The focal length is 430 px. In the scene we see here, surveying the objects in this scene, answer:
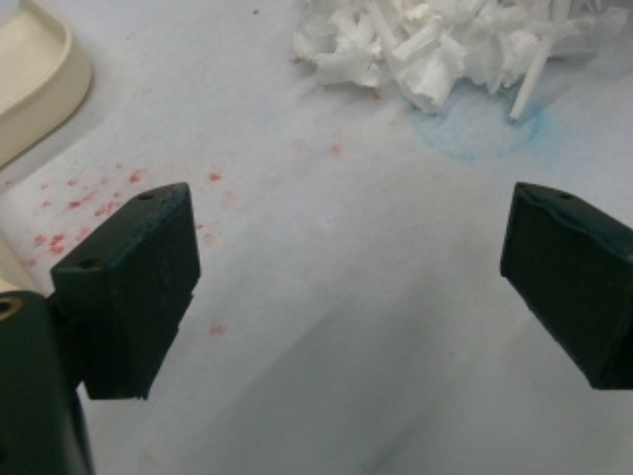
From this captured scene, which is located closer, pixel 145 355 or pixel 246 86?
pixel 145 355

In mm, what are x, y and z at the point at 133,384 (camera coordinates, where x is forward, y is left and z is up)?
(77, 32, -26)

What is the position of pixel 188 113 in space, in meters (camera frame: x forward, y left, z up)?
(0.178, 0.052, 0.051)

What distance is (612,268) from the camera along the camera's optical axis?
0.230 feet

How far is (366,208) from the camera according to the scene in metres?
0.142

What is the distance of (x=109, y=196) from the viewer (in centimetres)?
16.4

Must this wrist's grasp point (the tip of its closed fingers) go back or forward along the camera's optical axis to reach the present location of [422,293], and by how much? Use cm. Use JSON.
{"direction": "forward", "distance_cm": 1.8}

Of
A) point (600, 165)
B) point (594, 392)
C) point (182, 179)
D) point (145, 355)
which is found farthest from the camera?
point (182, 179)

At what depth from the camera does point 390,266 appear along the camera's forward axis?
0.131 meters

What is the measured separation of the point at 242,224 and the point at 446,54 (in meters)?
0.099

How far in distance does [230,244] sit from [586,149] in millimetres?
122

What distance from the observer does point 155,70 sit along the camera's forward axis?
19.6 cm

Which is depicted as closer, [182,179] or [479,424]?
[479,424]

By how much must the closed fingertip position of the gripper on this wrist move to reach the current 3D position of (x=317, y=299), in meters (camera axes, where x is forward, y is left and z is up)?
(0.023, 0.007, -0.023)

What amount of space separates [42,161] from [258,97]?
93mm

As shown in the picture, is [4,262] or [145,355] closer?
[145,355]

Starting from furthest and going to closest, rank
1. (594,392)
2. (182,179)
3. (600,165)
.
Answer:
(182,179)
(600,165)
(594,392)

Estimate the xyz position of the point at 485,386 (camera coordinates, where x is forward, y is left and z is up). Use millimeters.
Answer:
(111, -44, -39)

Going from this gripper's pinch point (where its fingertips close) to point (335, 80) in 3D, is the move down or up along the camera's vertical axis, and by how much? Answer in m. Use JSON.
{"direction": "up", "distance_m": 0.058}

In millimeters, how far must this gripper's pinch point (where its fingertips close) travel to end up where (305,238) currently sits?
35

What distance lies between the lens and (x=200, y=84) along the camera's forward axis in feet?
0.610

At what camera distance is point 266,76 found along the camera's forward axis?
0.595 ft

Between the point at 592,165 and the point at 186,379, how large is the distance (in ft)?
0.468

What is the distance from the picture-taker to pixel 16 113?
0.168 metres

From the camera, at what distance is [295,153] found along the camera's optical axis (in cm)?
15.9

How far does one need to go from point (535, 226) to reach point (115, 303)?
3.22 inches

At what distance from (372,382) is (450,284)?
0.120ft
